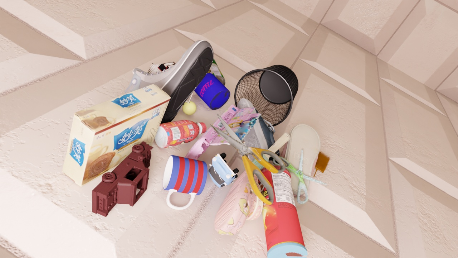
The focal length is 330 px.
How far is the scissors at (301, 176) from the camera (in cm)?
87.9
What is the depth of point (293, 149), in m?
0.930
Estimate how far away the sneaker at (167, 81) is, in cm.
81.4
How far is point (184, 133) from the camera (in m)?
0.795
